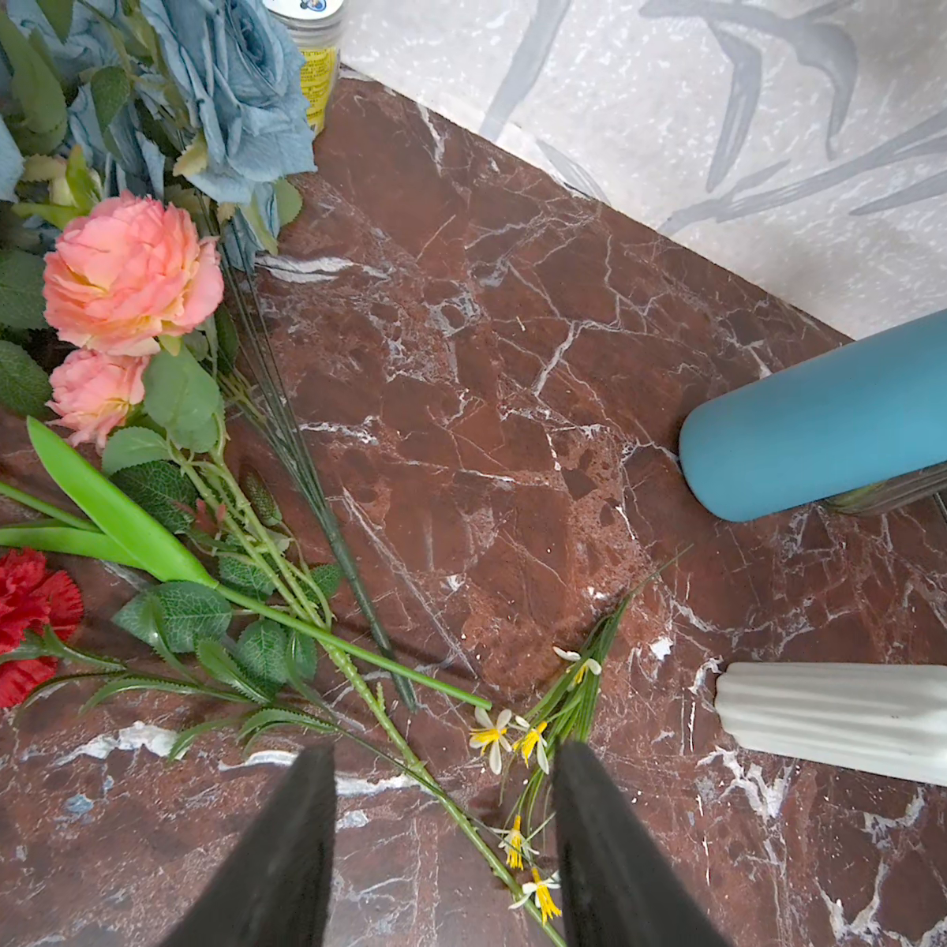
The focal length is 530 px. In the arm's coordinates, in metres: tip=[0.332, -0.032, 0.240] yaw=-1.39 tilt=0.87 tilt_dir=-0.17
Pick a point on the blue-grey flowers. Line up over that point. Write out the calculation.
Blue-grey flowers: pixel (217, 89)
Going straight down, the gripper lands at: (291, 701)
Error right in the picture ≈ -0.067 m
Error up in the picture ≈ 0.227 m
Picture right, in the arm's axes = (cos(yaw), sin(yaw)) = (cos(-1.39), sin(-1.39)) = (0.180, -0.984)
Picture up, in the arm's axes = (-sin(yaw), cos(yaw)) = (0.984, 0.180)
Move = error right × picture right + error up × picture up = -0.067 × (0.180, -0.984) + 0.227 × (0.984, 0.180) = (0.211, 0.107) m
Target = tip + move = (0.332, -0.032) + (0.211, 0.107) = (0.543, 0.075) m
Distance to move = √(0.211² + 0.107²) = 0.237 m
Lined up before the move (within 0.02 m)? 0.237 ≥ 0.02, so no
